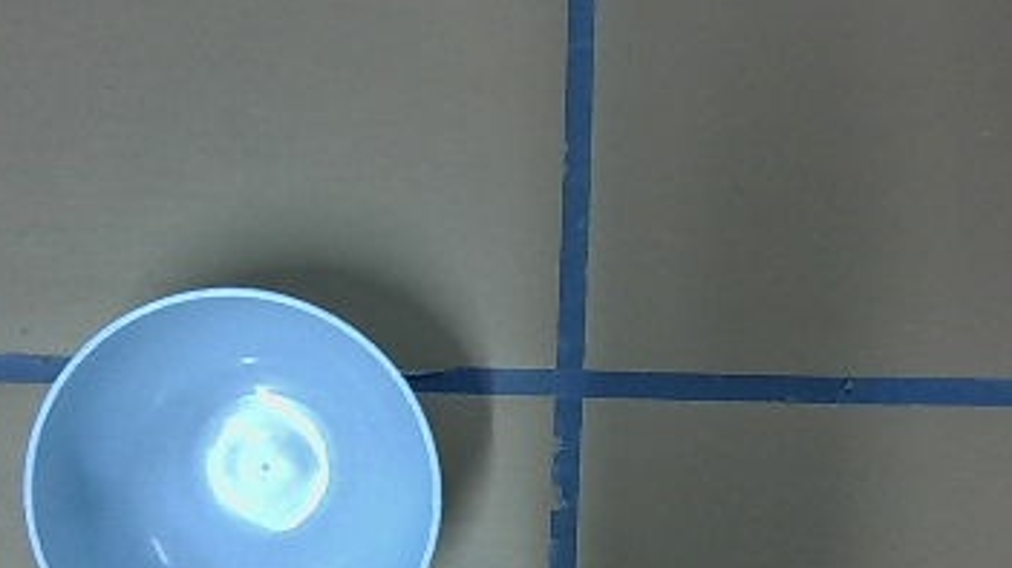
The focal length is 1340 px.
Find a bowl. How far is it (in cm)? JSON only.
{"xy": [234, 485], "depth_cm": 49.2}
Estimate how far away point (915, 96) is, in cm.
48.3
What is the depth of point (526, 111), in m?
0.48
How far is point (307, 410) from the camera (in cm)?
48.7
